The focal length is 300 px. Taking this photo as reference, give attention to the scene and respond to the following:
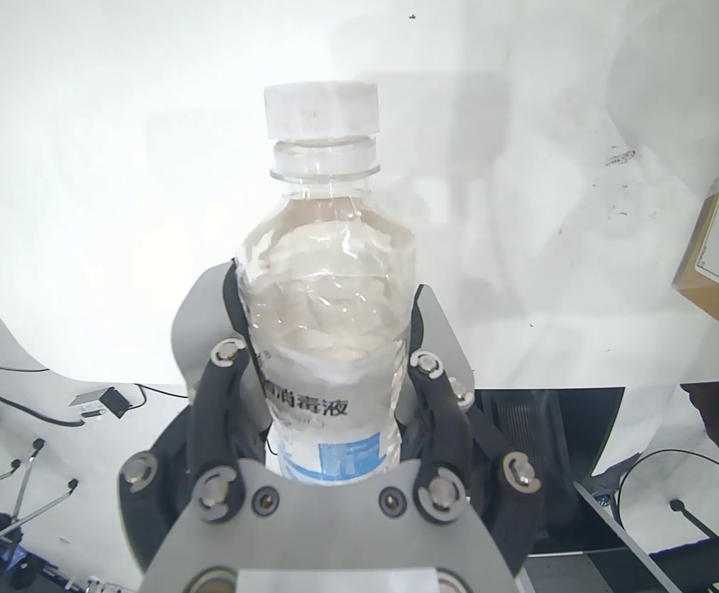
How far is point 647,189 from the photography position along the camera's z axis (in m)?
0.14

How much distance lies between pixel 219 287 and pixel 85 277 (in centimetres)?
16.0

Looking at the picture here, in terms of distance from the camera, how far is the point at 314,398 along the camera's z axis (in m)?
0.10

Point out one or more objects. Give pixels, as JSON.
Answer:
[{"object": "clear water bottle", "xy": [325, 259]}]

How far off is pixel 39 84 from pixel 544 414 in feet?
2.81

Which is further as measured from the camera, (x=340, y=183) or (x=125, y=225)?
(x=125, y=225)

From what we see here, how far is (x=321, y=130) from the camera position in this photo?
0.08 meters

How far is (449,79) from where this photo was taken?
0.12 meters

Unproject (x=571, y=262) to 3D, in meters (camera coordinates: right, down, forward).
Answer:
(0.111, -0.018, 0.163)

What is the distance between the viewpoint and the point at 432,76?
0.12m

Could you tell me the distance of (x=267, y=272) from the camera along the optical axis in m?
0.08

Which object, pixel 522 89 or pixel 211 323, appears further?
pixel 522 89

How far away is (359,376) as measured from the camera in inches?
3.72

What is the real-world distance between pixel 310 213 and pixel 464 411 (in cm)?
7.2

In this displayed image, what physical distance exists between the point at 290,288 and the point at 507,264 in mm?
129

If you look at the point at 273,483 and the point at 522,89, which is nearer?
the point at 273,483

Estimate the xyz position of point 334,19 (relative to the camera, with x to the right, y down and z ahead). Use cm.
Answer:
(-1.0, -11.4, 11.5)

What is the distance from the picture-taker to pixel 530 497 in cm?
7.2
